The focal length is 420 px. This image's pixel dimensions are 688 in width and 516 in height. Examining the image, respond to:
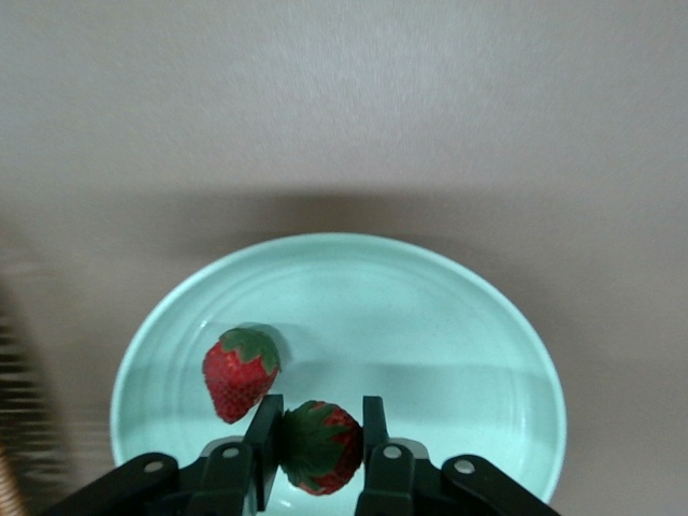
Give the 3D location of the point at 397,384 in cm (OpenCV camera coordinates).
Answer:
(2.4, 5.8, 19.9)

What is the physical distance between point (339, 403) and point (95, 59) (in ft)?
0.599

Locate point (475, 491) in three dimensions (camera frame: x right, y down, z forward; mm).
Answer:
(31, 55, 99)

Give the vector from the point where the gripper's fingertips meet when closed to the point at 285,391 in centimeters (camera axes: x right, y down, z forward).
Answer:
(-2.0, 0.0, 3.6)

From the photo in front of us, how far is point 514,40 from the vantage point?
162 millimetres

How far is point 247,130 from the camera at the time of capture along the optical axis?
173 millimetres

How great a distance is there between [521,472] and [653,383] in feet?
0.254

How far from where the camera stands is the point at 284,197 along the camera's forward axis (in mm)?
180

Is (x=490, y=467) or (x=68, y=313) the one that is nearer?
(x=490, y=467)

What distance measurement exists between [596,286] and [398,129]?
0.114 metres

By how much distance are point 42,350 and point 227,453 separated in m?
0.142

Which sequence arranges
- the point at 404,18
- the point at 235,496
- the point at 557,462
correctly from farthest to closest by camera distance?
the point at 557,462 > the point at 404,18 > the point at 235,496

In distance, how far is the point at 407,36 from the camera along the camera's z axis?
0.162 m

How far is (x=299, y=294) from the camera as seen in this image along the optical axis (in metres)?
0.187

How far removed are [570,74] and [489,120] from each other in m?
0.035

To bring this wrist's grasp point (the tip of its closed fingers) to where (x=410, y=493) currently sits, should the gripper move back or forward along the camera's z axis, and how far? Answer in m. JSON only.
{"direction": "back", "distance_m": 0.070}

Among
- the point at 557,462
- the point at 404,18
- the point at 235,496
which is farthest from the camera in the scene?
the point at 557,462

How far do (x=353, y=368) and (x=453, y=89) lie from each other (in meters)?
0.129

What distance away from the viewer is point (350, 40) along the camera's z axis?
0.163 m

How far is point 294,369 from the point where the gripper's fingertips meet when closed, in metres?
0.038

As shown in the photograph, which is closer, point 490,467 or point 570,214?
point 490,467

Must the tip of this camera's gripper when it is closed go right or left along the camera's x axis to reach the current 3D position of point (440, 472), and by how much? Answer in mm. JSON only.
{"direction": "right", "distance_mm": 36}

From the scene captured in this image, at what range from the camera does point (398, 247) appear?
16.0cm

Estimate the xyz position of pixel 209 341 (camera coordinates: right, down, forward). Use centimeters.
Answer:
(-6.4, 3.6, 19.2)

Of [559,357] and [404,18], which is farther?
[559,357]

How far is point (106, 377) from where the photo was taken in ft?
0.670

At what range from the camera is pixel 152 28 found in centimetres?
16.3
